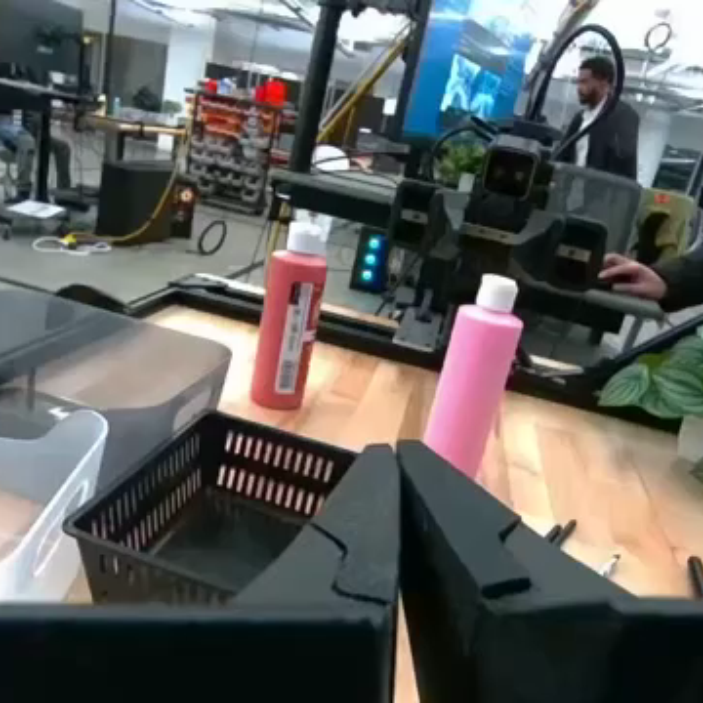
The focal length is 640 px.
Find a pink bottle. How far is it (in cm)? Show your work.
Location: (471, 379)
Opposite edges: (445, 365), (505, 382)
Span in the image = √((505 - 445)² + (382 - 365)²) = 62 px
Real span ≈ 4.7 cm
Distance from the camera = focal length × real span / span in the image = 640 × 4.7 / 62 = 48.5 cm
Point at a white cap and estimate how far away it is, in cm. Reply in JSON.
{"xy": [496, 291], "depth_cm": 47.6}
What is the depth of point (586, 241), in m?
0.546
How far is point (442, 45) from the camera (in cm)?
108.4
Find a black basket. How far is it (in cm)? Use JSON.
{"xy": [194, 524], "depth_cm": 38.8}
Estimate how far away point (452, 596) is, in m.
0.068
